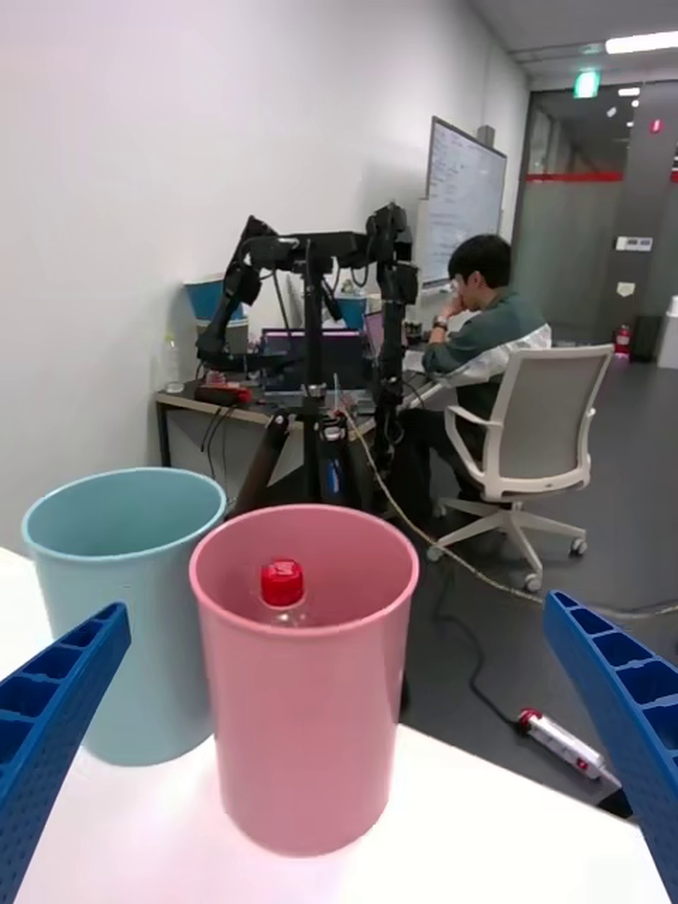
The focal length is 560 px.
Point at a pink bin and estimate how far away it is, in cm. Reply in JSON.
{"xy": [304, 692], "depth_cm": 34.8}
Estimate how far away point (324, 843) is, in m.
0.415
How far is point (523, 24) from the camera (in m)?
4.397
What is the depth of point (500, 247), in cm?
209.2
